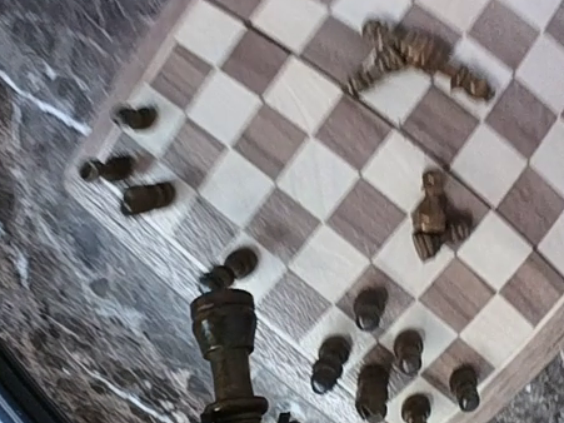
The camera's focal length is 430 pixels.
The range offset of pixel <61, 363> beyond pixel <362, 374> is 8.3cm.
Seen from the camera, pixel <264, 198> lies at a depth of 21.7cm.
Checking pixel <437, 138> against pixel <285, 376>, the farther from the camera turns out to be pixel <285, 376>.
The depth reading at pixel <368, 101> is 20.0cm.
